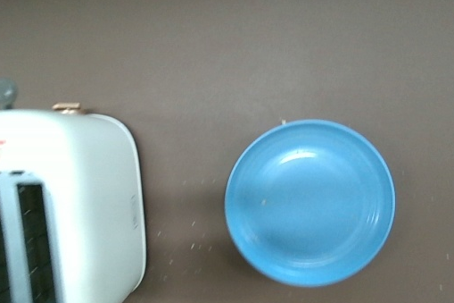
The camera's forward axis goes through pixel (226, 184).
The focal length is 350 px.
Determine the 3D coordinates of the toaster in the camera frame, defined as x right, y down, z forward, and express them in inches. -6.7, 0.3, 12.3
